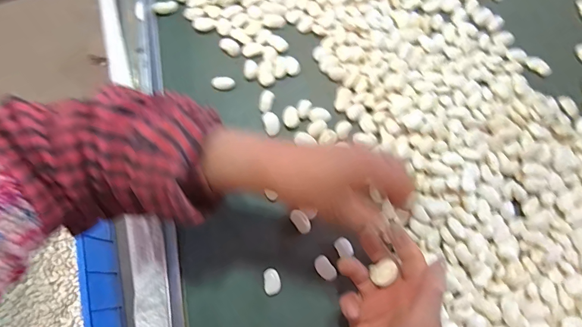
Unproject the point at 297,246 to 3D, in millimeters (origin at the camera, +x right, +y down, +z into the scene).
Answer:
(7, 85, 389)

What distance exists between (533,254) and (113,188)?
400 millimetres

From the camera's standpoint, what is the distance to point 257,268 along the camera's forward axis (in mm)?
381

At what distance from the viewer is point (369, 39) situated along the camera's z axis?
0.45 metres

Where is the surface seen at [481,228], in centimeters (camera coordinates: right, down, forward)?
(19.4, 6.6, 38.6)

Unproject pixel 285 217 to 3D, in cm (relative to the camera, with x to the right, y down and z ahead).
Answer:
(-0.6, 5.7, 39.9)

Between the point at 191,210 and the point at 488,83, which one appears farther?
the point at 488,83

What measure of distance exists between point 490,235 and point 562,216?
82 mm

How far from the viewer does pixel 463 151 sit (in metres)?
0.41

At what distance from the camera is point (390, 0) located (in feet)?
1.54

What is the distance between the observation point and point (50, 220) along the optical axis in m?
0.27

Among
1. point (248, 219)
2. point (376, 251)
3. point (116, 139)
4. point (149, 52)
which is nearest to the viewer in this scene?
point (116, 139)

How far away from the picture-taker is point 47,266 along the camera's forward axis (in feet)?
4.01

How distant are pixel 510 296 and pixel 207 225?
310 millimetres

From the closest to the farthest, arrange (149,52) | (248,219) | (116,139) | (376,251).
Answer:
1. (116,139)
2. (376,251)
3. (248,219)
4. (149,52)

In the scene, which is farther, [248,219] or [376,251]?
[248,219]

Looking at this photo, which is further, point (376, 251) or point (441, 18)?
point (441, 18)

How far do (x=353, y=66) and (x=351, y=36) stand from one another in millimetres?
39

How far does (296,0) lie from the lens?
1.537 ft

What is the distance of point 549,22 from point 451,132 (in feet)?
0.71

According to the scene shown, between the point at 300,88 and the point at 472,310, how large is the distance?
0.944ft

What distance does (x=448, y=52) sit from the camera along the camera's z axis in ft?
1.49

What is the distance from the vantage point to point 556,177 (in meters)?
0.41
